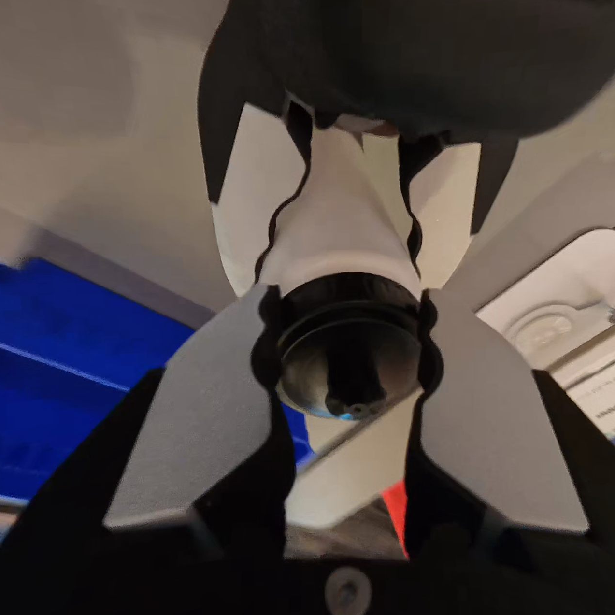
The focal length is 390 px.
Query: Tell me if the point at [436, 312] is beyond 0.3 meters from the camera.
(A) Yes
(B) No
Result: B
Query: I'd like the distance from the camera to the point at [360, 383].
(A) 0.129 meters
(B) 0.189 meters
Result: A
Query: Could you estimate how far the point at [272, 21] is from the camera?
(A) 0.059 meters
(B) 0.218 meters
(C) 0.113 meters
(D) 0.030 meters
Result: C
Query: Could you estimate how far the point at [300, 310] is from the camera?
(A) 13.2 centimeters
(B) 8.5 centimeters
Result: A
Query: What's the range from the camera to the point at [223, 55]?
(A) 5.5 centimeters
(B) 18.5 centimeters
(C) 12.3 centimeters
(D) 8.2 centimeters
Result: C
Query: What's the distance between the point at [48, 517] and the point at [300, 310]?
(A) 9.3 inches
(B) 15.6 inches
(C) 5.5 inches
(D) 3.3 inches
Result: D
